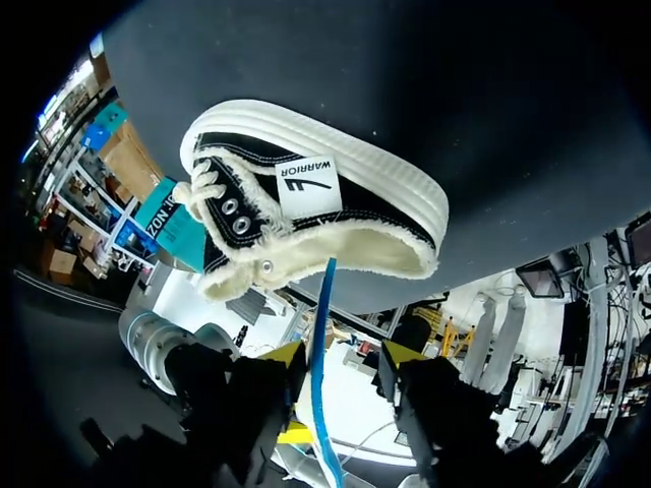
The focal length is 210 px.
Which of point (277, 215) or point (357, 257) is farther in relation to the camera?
point (357, 257)

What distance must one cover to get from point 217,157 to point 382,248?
143 mm

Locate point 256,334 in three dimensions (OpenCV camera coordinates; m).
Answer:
(-1.013, 0.943, 2.398)

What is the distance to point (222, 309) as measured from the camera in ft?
9.29

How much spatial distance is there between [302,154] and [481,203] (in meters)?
0.12

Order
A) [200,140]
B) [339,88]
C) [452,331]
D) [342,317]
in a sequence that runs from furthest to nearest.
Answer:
1. [452,331]
2. [342,317]
3. [200,140]
4. [339,88]

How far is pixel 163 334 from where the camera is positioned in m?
0.20

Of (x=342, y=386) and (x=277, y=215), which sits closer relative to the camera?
(x=277, y=215)

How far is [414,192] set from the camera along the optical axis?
0.12m

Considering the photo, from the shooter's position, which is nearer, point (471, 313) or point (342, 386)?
point (471, 313)

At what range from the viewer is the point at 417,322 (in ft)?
6.09

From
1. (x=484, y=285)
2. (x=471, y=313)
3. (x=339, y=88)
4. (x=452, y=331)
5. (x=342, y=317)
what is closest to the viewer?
(x=339, y=88)

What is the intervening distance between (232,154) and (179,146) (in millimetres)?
246

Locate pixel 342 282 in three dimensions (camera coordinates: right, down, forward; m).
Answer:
(0.007, 0.048, 0.442)

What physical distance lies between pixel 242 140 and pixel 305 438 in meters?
0.23

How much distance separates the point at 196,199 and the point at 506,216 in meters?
0.21

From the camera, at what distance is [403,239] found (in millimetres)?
117

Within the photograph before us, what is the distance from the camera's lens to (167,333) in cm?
20.0

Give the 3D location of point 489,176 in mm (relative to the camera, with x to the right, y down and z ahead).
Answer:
(90, -49, 97)

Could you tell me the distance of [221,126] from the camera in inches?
4.73

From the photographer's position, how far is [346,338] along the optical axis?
1.57m

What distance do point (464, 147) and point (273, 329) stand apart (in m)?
2.71

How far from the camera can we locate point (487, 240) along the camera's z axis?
0.14 meters
